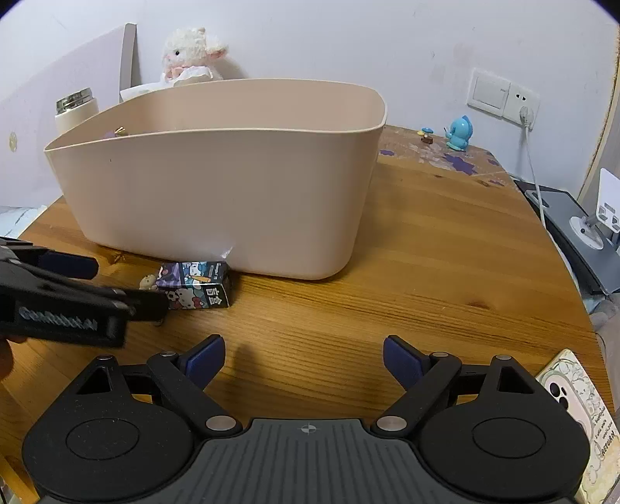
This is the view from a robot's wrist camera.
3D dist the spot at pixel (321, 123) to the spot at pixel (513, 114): 18.8in.
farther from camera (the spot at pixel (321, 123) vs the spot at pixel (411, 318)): The spot at pixel (321, 123).
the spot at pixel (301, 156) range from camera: 5.2in.
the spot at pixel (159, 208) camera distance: 6.8in.
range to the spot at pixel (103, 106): 20.1in.
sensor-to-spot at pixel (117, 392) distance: 2.4in.
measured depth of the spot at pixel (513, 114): 16.9in.
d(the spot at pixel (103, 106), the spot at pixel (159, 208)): 26.1in.
